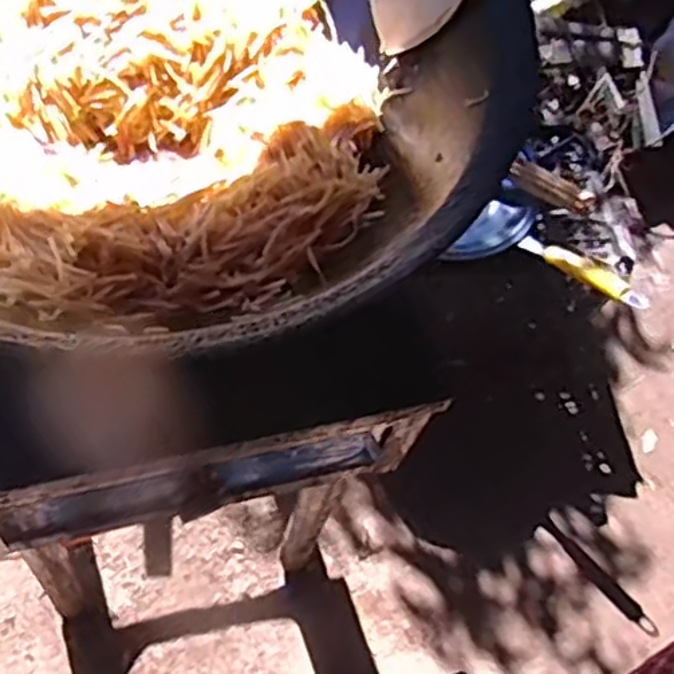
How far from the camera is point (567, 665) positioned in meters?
1.452

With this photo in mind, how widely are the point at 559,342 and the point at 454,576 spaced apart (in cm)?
56.2

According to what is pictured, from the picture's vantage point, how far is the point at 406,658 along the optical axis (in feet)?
4.591

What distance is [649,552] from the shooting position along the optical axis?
1.560 metres

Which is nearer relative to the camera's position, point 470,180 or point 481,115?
point 470,180

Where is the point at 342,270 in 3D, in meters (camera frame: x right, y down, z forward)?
(0.001, -0.052, 0.629)

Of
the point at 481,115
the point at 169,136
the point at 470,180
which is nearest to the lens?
the point at 470,180

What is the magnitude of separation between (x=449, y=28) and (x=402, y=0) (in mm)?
64

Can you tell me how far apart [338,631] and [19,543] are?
2.451ft

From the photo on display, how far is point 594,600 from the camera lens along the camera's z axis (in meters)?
1.507

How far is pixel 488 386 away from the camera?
1.676 meters

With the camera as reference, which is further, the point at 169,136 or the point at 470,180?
the point at 169,136

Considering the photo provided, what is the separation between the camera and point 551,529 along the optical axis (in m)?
1.561

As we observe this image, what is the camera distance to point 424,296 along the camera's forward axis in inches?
64.19

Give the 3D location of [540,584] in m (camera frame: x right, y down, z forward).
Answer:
(0.351, 0.441, 1.506)

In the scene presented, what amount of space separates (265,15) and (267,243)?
0.272 metres

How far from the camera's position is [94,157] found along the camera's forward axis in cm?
70.7

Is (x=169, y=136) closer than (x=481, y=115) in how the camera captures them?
No

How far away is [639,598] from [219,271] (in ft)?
3.961

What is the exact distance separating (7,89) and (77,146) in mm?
77

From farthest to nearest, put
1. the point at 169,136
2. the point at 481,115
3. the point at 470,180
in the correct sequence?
the point at 169,136 → the point at 481,115 → the point at 470,180

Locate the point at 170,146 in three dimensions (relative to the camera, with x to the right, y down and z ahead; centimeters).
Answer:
(-16.2, -18.3, 75.2)

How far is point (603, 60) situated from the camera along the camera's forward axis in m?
2.003
